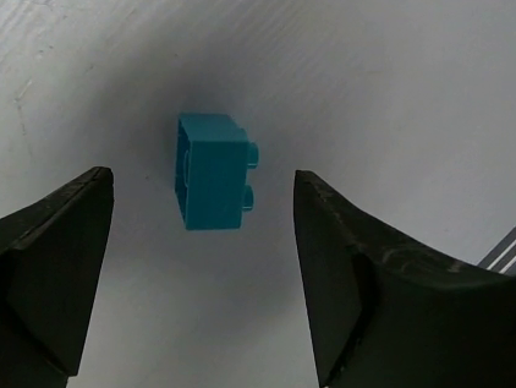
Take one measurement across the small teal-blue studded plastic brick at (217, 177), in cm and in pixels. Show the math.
Physical size ~ 4.0 cm
Opposite edges: (217, 115), (217, 229)
Size in the image = 229 - 115 = 114 px
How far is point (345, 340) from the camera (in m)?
0.086
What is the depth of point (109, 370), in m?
0.205
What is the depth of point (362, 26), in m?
0.183
